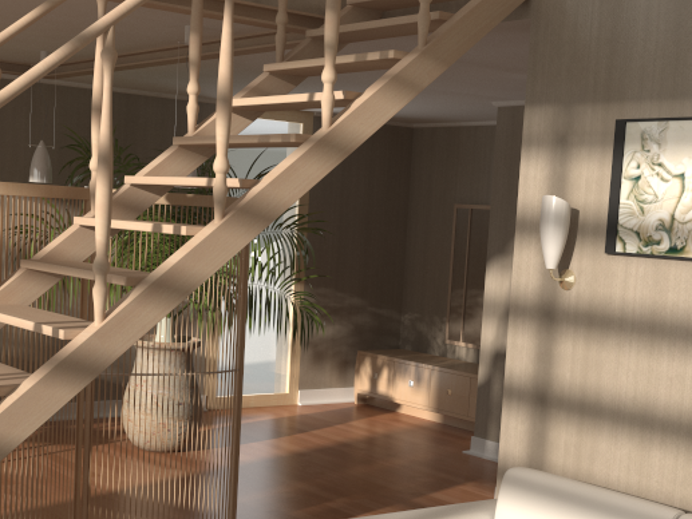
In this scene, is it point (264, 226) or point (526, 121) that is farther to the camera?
point (526, 121)

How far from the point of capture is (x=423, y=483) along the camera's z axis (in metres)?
7.13

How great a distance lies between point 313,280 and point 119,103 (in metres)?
2.22

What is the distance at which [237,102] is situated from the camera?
4.87 metres

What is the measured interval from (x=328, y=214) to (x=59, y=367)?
6.35 m

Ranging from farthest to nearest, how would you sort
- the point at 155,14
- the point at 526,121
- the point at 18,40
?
the point at 18,40
the point at 155,14
the point at 526,121

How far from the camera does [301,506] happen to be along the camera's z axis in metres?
6.39

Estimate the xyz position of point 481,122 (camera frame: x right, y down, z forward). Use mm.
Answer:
(1089, -1099, 9674)

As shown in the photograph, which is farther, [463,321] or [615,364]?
[463,321]

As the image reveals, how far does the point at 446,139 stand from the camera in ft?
32.9

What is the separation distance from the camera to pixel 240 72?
722 centimetres

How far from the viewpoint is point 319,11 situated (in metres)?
5.43

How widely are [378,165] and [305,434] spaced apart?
8.85ft

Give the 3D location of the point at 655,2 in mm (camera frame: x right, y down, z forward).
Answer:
(1091, -905, 4271)

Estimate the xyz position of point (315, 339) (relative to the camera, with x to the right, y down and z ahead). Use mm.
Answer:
(-257, 665, 9872)

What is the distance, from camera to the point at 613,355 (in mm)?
4360

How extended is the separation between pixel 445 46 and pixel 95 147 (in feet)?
4.60

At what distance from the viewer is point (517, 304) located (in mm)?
4752

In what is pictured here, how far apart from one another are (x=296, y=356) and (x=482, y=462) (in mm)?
2375

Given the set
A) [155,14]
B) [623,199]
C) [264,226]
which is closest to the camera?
[264,226]

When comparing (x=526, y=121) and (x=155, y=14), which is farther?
(x=155, y=14)

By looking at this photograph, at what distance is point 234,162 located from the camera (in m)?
9.30

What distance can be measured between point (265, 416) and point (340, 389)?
109 centimetres
